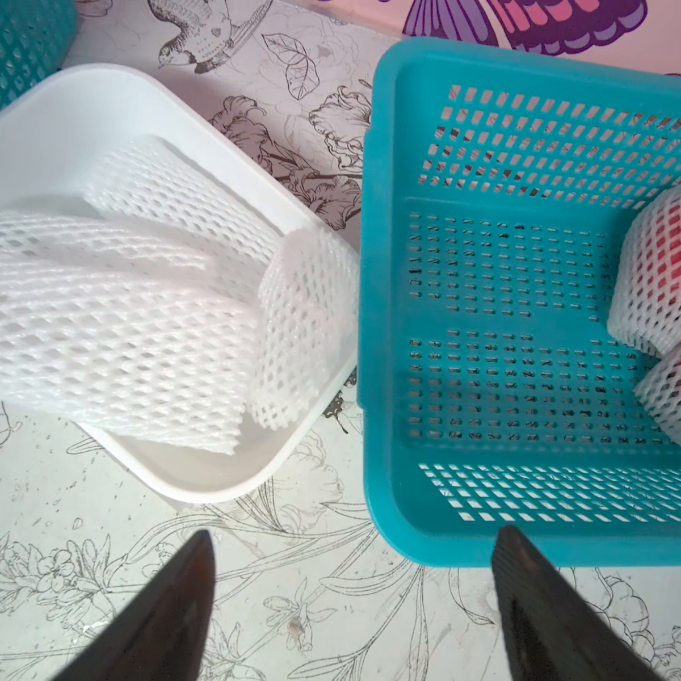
Along the approach direction, how far is the white tub located at (15, 147) past the fingertips (centimetres)?
18.3
In the wrist-mounted camera's frame, is an up or a down shift needed to point at the white tub located at (15, 147)?
up
Lateral shift needed to align the end effector with the white tub located at (15, 147) (centimetres)? Use signs: + is left.
20.2
